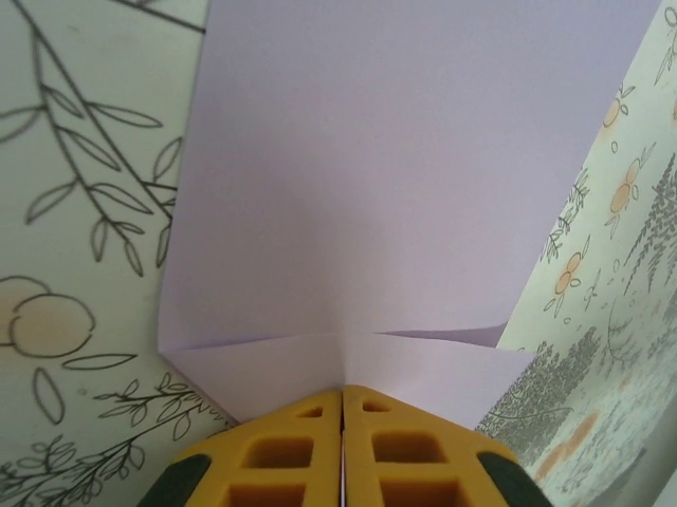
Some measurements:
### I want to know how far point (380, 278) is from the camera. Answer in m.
Roughly 0.086 m.

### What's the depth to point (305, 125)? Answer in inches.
Roughly 2.4 in.

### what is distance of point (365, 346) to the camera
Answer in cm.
Roughly 9.2 cm.

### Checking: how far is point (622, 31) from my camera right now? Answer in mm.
Roughly 104 mm.

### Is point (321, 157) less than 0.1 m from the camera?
Yes.

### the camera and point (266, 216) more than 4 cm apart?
Yes.

